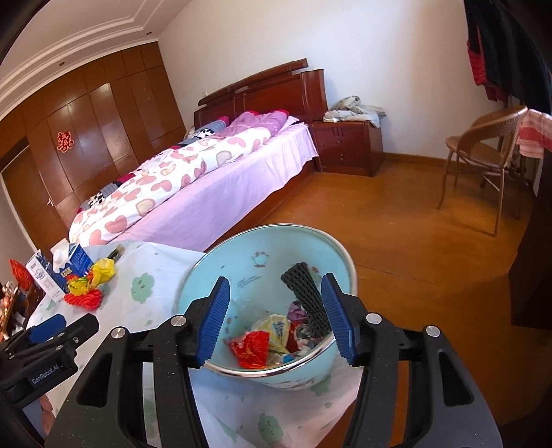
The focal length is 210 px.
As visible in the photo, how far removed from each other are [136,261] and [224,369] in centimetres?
25.6

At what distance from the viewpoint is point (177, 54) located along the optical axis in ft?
7.793

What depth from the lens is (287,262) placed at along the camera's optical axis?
0.349 m

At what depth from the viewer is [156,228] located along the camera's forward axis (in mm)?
912

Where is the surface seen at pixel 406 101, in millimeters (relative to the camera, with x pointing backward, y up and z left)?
(-1314, 1059, -1132)

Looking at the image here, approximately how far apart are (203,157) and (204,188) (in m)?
0.227

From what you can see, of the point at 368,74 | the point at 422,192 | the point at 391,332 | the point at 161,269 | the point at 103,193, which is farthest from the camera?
the point at 103,193

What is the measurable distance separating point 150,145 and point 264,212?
2.787 m

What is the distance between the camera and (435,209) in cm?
107.1

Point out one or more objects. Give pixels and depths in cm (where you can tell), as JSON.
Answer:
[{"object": "wooden nightstand", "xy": [345, 144], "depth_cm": 157.6}, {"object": "wicker chair", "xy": [483, 151]}, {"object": "red foam net", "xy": [85, 297]}, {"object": "black foam net", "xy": [305, 292]}, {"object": "red wrapper", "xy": [254, 348], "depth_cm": 28.5}, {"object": "blue milk carton", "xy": [74, 260]}]

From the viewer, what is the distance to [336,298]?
0.293 ft

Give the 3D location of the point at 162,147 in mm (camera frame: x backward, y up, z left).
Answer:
(-3159, 1361, 1919)

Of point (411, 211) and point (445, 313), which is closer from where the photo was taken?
point (445, 313)

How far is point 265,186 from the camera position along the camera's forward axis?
143.0cm

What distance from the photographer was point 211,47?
6.620 feet

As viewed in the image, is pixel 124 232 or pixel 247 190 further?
pixel 247 190

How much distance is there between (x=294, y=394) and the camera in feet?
0.931

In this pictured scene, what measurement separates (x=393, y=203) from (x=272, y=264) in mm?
1218
